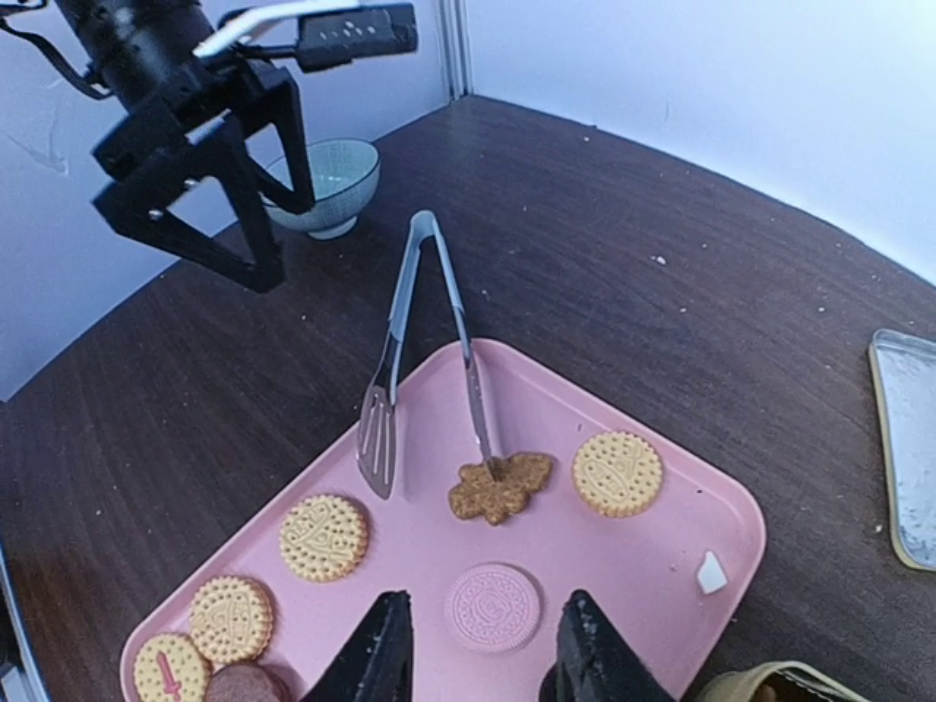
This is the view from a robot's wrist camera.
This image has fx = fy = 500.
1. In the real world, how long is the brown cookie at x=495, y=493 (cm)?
Around 5.1 cm.
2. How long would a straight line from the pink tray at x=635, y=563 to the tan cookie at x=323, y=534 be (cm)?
Around 15.7 cm.
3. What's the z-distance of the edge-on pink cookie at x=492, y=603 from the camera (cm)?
Around 21.1 cm.
